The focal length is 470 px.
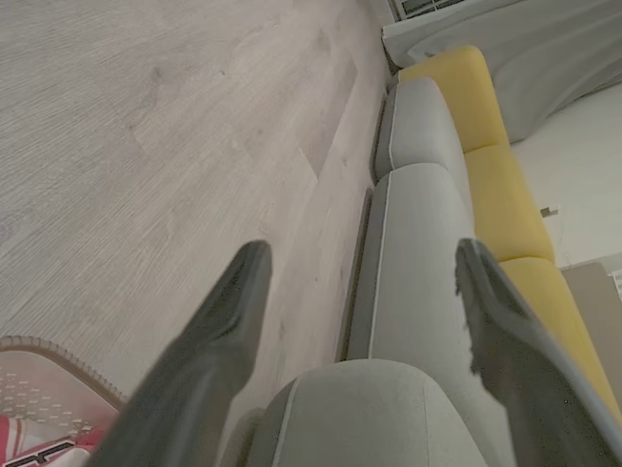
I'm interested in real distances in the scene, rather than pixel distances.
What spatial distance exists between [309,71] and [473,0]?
90.89 inches

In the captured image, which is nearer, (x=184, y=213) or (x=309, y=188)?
(x=184, y=213)

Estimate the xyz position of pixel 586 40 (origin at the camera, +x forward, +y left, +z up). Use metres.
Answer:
(3.234, -2.106, 1.486)

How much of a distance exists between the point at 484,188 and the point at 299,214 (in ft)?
5.39

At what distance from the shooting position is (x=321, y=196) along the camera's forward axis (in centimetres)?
145.9

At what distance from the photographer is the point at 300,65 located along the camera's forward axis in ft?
5.30

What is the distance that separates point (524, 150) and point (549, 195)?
693 mm

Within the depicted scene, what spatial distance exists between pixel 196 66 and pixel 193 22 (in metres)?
0.12

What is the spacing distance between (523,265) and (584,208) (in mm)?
920

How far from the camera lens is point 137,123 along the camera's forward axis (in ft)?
2.64

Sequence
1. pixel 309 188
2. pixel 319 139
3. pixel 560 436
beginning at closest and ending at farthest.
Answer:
pixel 560 436 < pixel 309 188 < pixel 319 139

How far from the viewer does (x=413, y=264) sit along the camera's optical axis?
1344mm

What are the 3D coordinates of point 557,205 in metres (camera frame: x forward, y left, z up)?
(2.693, -1.508, 0.169)

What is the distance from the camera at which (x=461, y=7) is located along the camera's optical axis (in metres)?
3.29

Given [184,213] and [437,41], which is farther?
[437,41]

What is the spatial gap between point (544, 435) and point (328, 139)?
5.389ft

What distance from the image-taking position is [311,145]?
150.4cm

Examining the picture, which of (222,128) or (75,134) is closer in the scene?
(75,134)

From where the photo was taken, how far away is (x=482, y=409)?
3.292ft

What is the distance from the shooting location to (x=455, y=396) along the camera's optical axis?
979 mm

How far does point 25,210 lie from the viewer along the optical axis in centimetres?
59.1

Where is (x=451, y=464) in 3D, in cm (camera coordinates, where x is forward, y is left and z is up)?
(62.6, -18.7, -31.0)

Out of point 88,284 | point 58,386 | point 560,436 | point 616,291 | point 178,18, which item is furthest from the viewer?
point 616,291
